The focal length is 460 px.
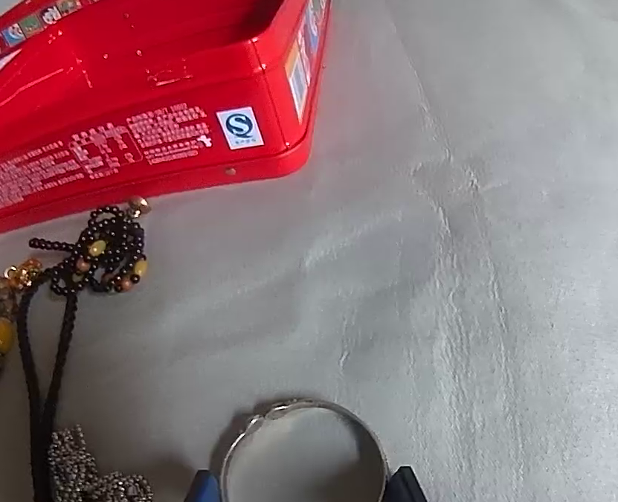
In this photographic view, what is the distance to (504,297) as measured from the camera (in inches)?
5.71

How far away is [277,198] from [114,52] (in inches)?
12.16

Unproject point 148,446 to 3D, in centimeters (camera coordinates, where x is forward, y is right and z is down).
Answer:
(13.5, -5.4, 6.3)

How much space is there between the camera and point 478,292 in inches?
5.82

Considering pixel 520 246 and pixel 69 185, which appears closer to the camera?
pixel 520 246

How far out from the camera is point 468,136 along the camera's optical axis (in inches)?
7.97

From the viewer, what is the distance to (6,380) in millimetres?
168

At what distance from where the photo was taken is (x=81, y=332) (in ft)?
0.570

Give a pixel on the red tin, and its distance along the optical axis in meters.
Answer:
[124, 154], 0.200 meters

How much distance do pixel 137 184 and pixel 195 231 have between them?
1.85 inches

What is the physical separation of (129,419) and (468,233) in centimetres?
14.0

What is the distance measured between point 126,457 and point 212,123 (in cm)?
13.5

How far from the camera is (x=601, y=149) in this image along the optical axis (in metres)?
0.186

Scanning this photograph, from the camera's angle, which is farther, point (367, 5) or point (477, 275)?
point (367, 5)

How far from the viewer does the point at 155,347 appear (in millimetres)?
160

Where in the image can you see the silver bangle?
[306,481]

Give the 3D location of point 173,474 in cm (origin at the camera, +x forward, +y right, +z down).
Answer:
(12.7, -4.3, 6.9)

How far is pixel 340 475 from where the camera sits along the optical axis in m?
0.118

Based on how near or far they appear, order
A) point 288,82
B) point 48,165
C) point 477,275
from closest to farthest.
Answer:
1. point 477,275
2. point 288,82
3. point 48,165
